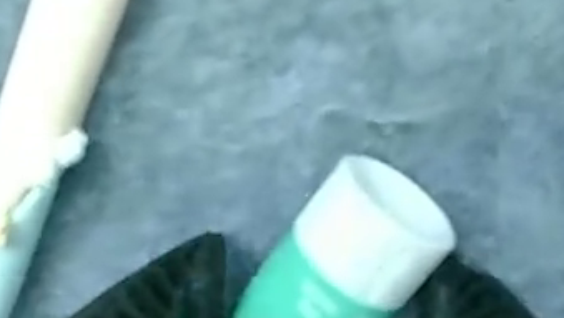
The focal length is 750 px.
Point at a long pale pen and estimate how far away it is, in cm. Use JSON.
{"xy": [80, 35], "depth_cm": 10.4}
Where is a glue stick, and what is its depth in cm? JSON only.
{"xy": [375, 222], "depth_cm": 9.6}
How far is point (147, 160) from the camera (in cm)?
12.0
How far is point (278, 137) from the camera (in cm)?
11.5
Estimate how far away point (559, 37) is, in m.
0.105
